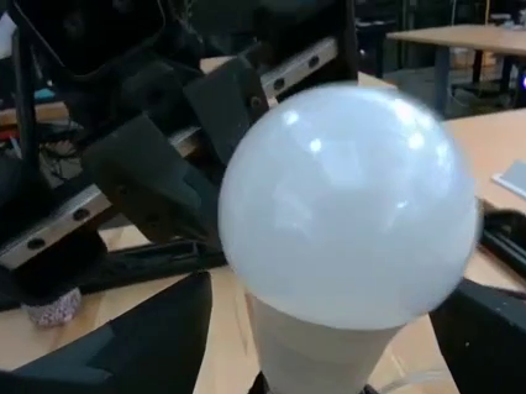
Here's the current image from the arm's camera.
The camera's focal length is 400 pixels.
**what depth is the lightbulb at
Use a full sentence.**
Looking through the camera, the lightbulb is about 68 millimetres away.

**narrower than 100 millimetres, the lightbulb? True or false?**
True

